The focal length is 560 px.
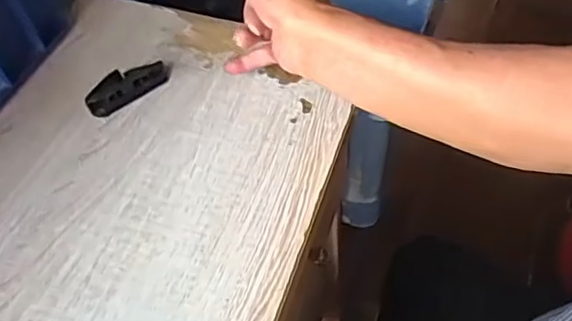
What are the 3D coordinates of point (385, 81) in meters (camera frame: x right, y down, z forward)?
(0.076, -0.059, 0.412)

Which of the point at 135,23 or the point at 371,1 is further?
the point at 371,1

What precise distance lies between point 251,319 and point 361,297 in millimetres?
790

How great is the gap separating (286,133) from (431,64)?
0.155m

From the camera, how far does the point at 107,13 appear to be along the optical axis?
0.603 meters

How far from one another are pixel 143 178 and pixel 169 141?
41mm

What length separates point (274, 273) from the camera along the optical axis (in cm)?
41.7

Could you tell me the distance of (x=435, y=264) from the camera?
812 mm

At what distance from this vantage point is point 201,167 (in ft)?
1.593

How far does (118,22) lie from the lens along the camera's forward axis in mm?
595

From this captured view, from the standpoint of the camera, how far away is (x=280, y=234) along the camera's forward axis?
43.7cm

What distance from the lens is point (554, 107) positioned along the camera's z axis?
35.3cm

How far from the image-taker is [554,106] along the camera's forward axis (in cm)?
35.3

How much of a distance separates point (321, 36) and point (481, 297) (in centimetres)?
53.6

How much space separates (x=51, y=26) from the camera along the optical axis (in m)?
0.583

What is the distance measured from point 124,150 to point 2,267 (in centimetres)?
12.5

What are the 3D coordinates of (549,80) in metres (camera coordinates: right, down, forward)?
(0.176, -0.054, 0.353)

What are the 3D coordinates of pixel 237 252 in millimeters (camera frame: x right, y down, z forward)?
(-33, 70, 432)

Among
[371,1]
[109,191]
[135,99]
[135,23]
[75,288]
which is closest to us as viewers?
[75,288]

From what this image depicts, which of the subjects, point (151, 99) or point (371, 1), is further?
point (371, 1)

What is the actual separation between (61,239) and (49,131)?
114mm

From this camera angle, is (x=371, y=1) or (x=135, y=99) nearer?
(x=135, y=99)

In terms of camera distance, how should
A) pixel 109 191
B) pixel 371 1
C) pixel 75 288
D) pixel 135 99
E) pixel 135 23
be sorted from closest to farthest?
pixel 75 288, pixel 109 191, pixel 135 99, pixel 135 23, pixel 371 1
